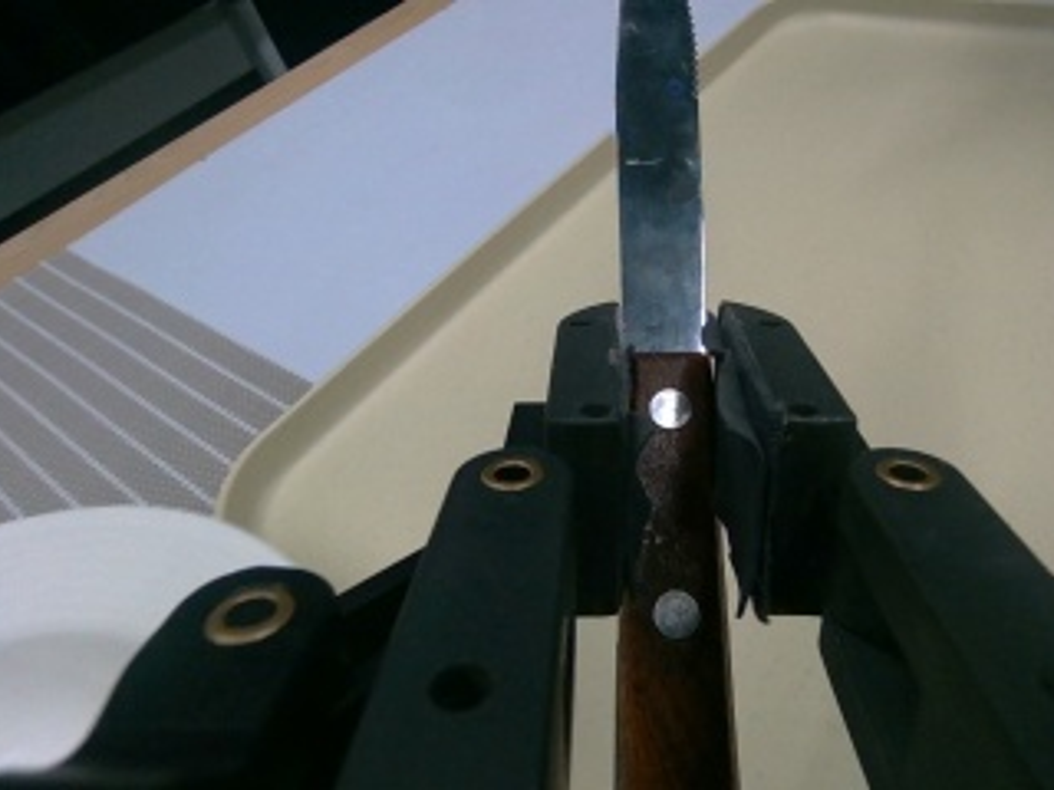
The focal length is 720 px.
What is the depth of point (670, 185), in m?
0.105
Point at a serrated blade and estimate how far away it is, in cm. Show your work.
Pixel: (660, 106)
Edges: (621, 176), (700, 175)
Span in the image = √((700 - 621)² + (176 - 175)²) = 79 px
Physical span ≈ 1.2 cm
Depth = focal length · physical span / span in the image = 720 · 1.2 / 79 = 10.9 cm
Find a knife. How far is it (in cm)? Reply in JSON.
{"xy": [673, 633], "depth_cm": 8.7}
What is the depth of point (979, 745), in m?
0.051
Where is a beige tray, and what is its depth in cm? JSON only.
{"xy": [1012, 182], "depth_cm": 25.6}
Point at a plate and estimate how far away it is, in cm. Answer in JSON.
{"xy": [54, 590], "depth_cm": 16.8}
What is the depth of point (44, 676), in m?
0.164
